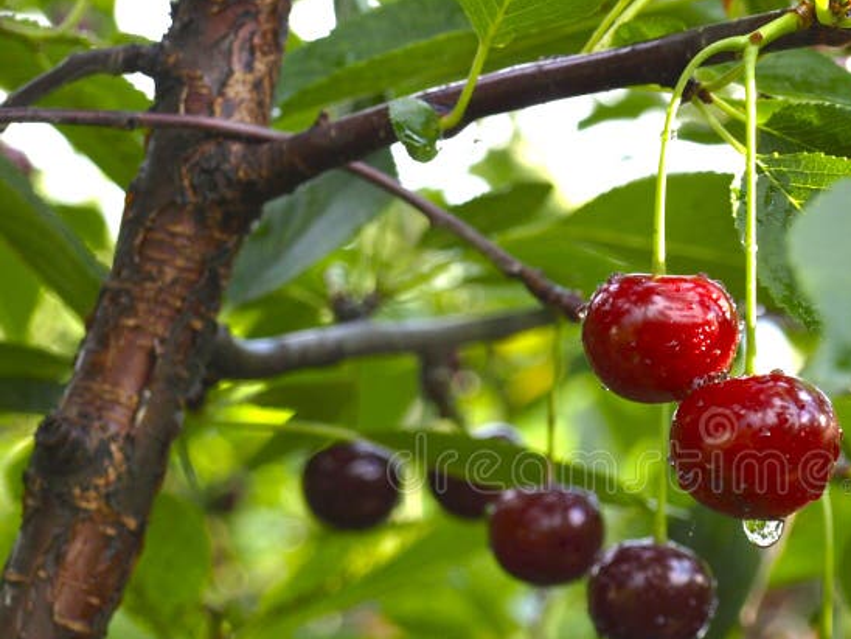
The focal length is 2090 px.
So how far away from us is the dark red cherry at (x=755, y=445) in this picture? Answer in a sentence. -> It's 263 millimetres away.
Please estimate how far the cherry stem at (x=752, y=207) lies from the pair of cherries at (x=713, y=408). Tell me briefly. -> About 26 millimetres apart.
Where along the depth axis is the pair of cherries, counting from the camera? Tell me briefly. -> Roughly 267 millimetres.
What is the direct line distance between the spot at (x=842, y=142) and the dark red cherry at (x=755, y=445)? Tell me briefly. -> Around 46 millimetres, point to point.
Please report the distance between the lens and the cherry stem at (x=752, y=207). Answer in a sentence. -> That's 261 millimetres.
